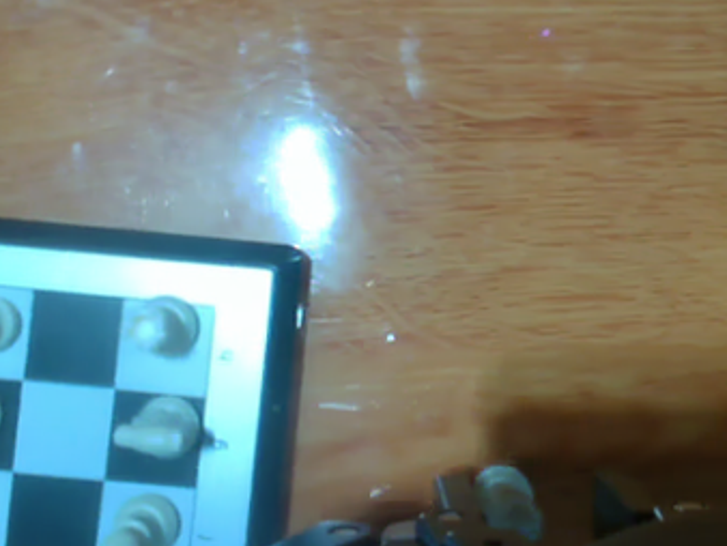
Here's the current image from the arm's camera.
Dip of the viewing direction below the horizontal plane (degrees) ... 87
